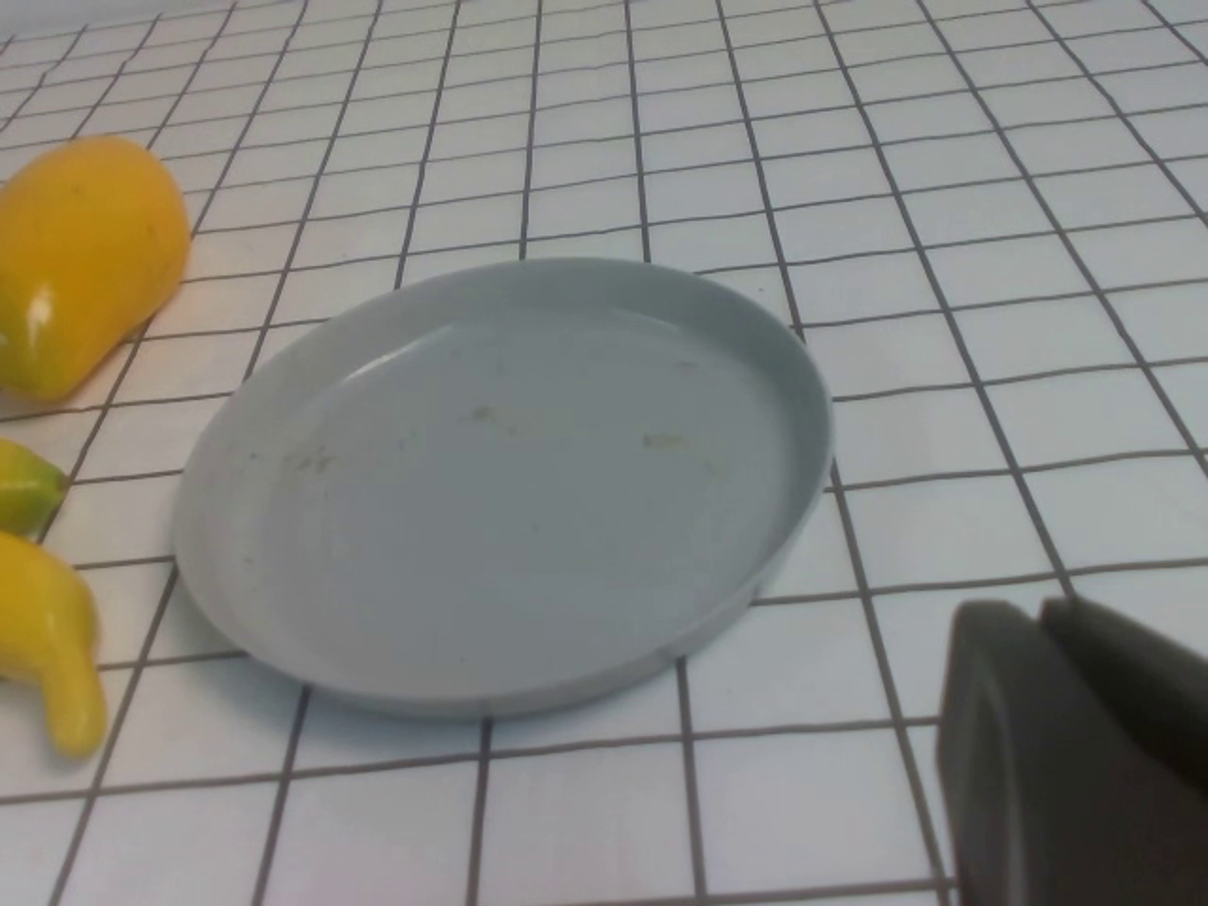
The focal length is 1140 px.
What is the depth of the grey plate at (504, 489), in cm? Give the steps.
Real span ≈ 19.7 cm
Opposite edges: (179, 555), (830, 425)
Apparent span = sqrt((830 - 179)^2 + (555 - 425)^2) = 664 px
Distance from the camera = focal length * real span / apparent span = 1140 * 19.7 / 664 = 33.8 cm
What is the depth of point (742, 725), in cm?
29.2
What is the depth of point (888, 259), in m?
0.45
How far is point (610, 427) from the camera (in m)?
0.38
